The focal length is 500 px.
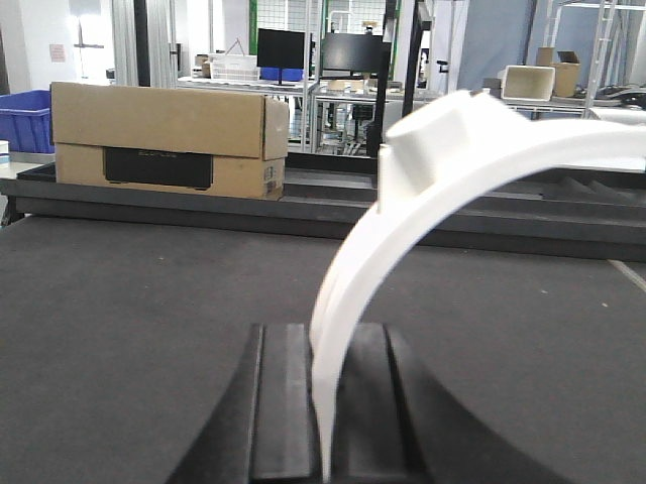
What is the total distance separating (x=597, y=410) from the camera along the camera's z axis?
0.583 m

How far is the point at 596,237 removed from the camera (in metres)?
0.986

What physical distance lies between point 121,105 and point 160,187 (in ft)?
0.596

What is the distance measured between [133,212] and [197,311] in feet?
1.382

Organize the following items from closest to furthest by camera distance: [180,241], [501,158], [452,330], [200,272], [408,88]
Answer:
[501,158] < [452,330] < [200,272] < [180,241] < [408,88]

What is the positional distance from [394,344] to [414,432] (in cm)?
2.9

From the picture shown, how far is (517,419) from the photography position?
56.4cm

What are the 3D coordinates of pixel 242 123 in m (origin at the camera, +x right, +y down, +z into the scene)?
(-0.158, -0.209, 1.017)

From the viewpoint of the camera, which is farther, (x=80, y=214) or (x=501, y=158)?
(x=80, y=214)

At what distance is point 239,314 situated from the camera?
0.749m

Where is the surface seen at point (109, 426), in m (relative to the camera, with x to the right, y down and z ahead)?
(-0.221, 0.209, 0.529)

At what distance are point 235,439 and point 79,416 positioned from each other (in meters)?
0.551

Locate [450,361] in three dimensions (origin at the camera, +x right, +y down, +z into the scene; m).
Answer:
(0.170, 0.177, 0.659)

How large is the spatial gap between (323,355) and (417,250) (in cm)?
93.1

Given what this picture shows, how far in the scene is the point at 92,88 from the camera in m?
1.024

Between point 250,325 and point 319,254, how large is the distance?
275 millimetres

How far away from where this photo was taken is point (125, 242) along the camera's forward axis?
0.988 meters

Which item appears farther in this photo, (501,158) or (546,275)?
(546,275)

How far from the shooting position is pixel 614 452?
0.524 metres

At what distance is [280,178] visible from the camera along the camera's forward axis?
1.204 m

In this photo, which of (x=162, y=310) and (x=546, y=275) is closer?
(x=162, y=310)

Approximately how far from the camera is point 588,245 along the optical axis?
1.000 metres

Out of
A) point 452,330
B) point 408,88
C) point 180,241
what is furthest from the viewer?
point 408,88
